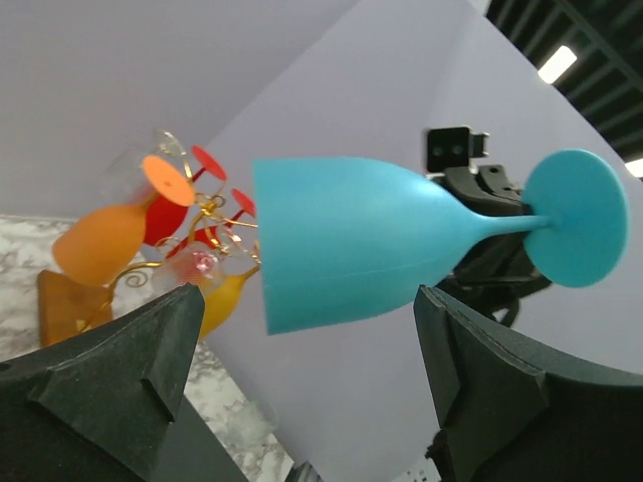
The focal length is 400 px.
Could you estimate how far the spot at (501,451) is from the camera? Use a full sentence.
The distance from the camera to the spot at (501,451) is 0.078 metres.
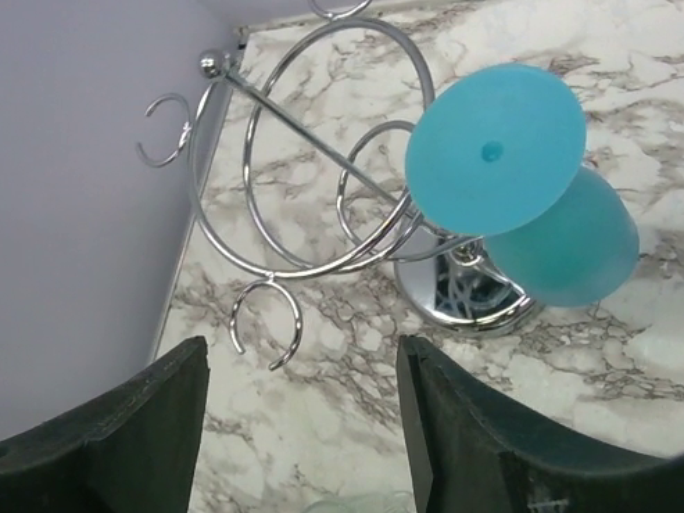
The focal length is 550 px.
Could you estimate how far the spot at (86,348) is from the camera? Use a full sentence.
The distance from the camera to the spot at (86,348) is 0.647 metres.
